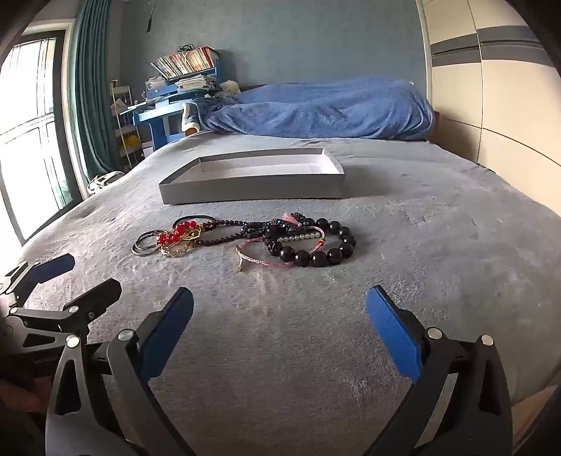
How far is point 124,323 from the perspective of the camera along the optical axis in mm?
125

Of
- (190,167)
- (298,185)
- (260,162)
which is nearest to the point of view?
(298,185)

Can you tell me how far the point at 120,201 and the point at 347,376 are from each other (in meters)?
0.491

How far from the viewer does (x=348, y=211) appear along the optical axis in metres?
0.271

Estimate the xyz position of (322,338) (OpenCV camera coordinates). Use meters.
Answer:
(0.028, 0.068, 0.122)

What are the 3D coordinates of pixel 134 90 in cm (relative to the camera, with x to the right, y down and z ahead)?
(-152.4, -149.0, 155.3)

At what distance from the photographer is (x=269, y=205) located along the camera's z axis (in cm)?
29.5

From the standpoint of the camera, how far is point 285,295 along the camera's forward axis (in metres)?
0.156

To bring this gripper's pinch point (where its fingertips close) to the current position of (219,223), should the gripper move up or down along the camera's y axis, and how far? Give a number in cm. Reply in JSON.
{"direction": "up", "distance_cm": 4.4}

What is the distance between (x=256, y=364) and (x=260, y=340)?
1.8 centimetres

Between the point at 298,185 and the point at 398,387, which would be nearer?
the point at 398,387

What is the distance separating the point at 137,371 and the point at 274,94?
4.657ft

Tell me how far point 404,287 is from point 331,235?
0.099 m

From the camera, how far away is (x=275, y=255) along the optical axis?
0.200 metres

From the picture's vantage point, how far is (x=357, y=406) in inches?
3.17

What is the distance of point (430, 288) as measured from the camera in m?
0.140

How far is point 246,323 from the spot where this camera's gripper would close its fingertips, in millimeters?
34

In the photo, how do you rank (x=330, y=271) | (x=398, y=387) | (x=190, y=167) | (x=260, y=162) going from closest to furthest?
(x=398, y=387)
(x=330, y=271)
(x=190, y=167)
(x=260, y=162)

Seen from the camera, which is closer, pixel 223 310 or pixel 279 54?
pixel 223 310

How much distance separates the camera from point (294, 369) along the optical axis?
0.105 metres

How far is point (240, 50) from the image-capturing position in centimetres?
140.0

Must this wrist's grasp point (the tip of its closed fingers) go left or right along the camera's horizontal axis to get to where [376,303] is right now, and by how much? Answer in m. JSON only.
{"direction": "right", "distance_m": 0.049}

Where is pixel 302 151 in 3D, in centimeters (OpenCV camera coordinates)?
(5.3, -17.2, 45.0)

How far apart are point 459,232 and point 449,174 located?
331 millimetres

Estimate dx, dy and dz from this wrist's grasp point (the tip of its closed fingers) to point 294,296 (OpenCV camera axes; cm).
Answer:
(1.1, 1.3, 2.6)

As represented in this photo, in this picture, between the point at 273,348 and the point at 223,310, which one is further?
the point at 223,310

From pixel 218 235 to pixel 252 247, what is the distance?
0.048 metres
